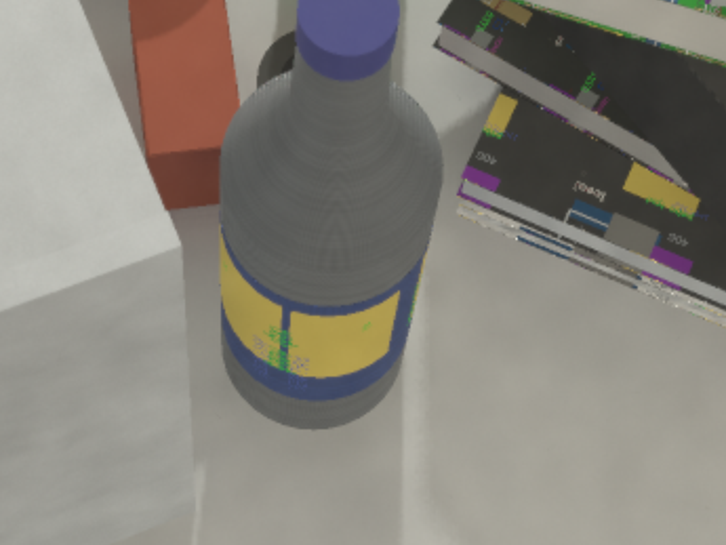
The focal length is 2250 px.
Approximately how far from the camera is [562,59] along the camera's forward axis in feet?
3.038

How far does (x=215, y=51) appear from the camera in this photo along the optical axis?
913mm

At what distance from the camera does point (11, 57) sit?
0.649 meters

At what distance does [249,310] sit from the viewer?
32.21 inches

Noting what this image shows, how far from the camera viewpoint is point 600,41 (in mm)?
898

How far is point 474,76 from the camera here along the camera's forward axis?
3.221 feet
